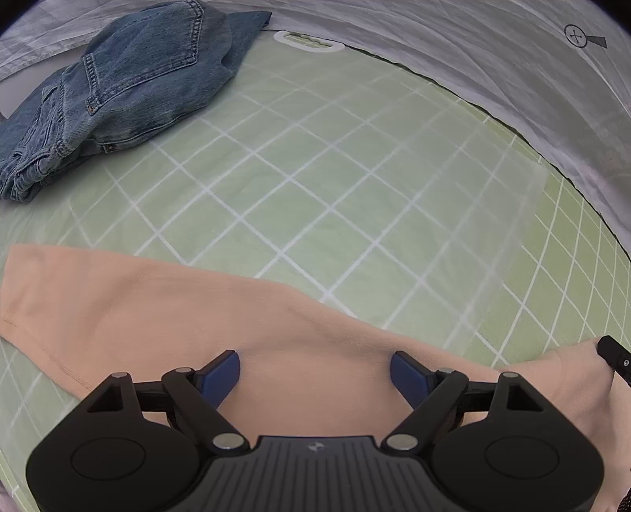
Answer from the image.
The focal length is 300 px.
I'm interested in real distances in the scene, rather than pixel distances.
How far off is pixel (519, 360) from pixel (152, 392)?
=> 21.6 centimeters
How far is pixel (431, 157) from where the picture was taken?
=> 21.5 centimeters
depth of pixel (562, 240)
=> 20.3 centimeters
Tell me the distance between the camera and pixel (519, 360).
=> 16.6 centimeters
